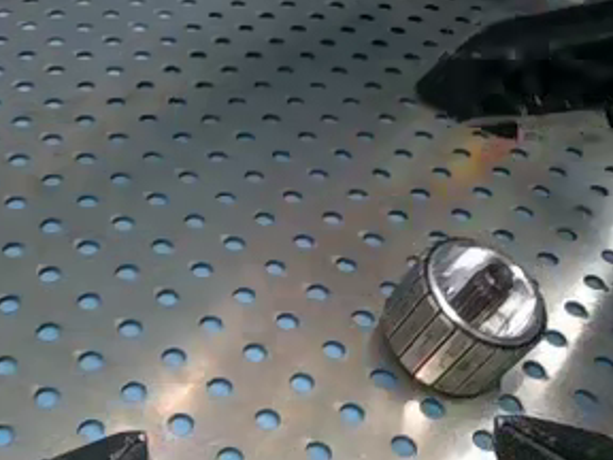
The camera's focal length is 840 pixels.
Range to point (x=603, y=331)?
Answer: 25.5 cm.
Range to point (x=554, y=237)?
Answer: 28.4 cm.
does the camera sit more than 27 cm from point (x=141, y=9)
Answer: Yes.
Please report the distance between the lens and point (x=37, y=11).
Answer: 34.9 cm.
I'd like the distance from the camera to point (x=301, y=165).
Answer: 29.3 cm.
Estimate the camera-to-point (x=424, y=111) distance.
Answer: 32.8 cm.
